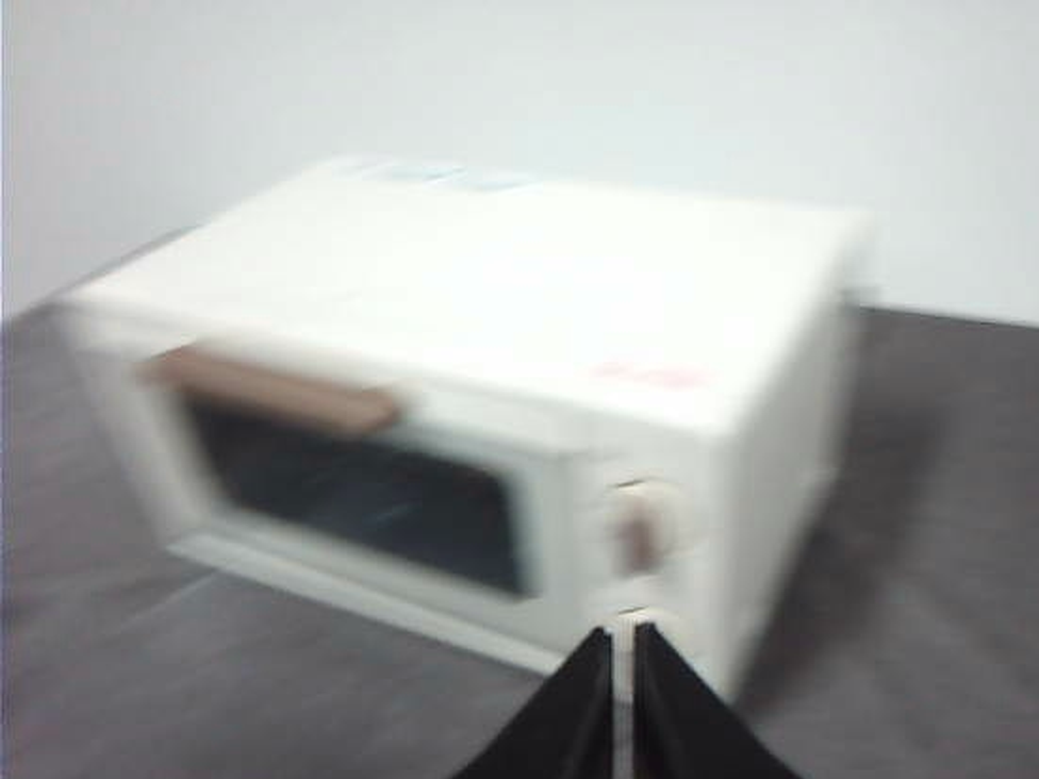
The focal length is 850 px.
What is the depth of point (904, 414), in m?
0.652
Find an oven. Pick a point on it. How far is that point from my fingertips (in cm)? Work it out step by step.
Where the fingertips would meet: pixel (625, 654), depth ~ 12.3 cm
Oven: pixel (472, 415), depth ~ 36.3 cm
Forward = object depth - fingertip depth = 36.3 - 12.3 = 24.0 cm
Right of the fingertips ~ -6.4 cm
Down from the fingertips ~ -4.4 cm
Straight-line distance = sqrt(forward**2 + right**2 + down**2) = sqrt(24.0**2 + (-6.4)**2 + (-4.4)**2) = 25.2 cm
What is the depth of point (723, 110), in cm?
71.3
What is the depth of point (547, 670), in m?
0.451
